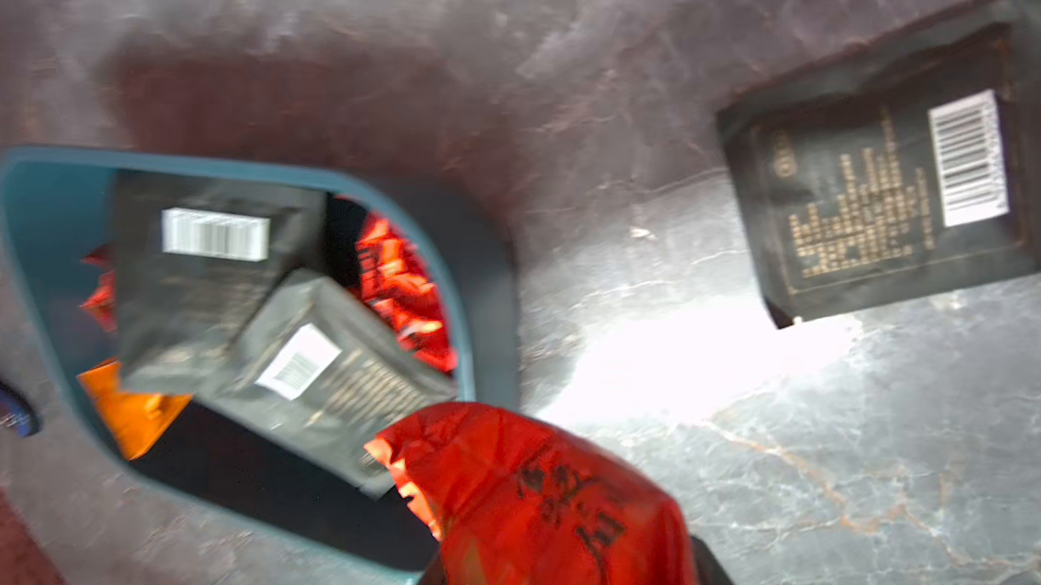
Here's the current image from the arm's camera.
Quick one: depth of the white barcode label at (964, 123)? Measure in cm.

about 14.6 centimeters

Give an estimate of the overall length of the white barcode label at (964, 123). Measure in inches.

about 1.4 inches

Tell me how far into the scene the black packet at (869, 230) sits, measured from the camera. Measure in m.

about 0.164 meters

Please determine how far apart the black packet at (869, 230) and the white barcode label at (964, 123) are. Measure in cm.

about 3.8 centimeters

